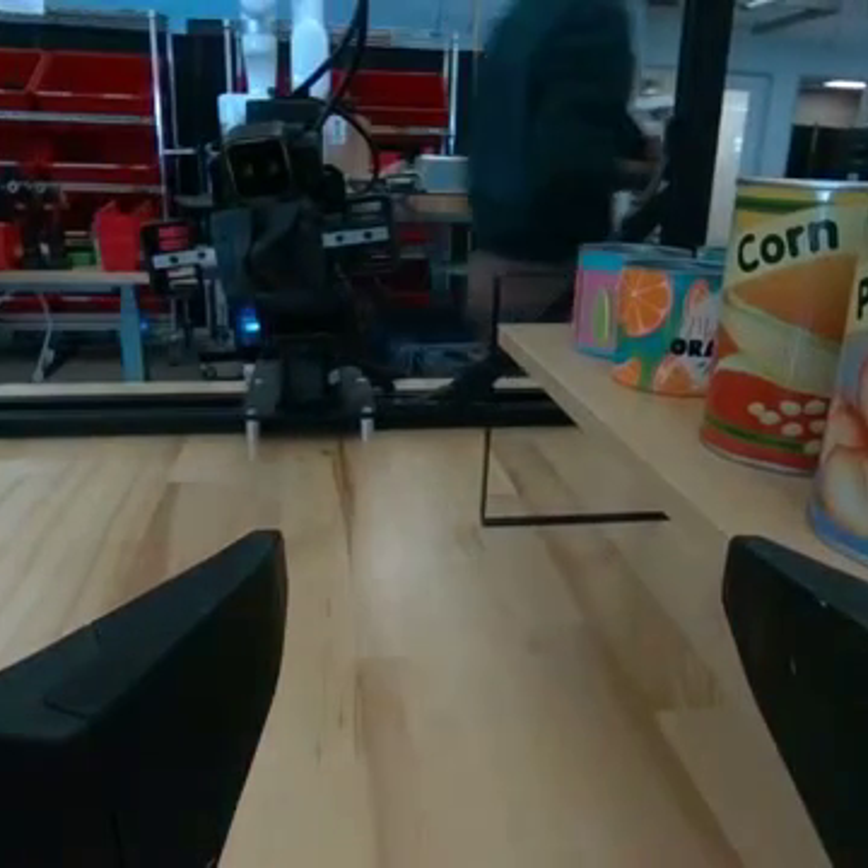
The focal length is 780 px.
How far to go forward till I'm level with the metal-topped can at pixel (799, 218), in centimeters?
Approx. 16.6 cm
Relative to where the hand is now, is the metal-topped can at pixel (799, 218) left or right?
Right
